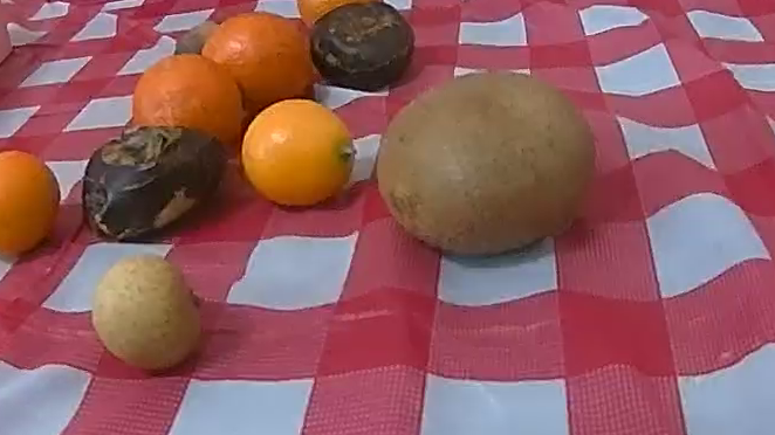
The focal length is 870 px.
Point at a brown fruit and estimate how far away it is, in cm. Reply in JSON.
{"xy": [486, 167], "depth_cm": 21.0}
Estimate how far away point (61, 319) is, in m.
0.219
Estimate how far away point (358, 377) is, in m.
0.190
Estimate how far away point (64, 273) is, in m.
0.244
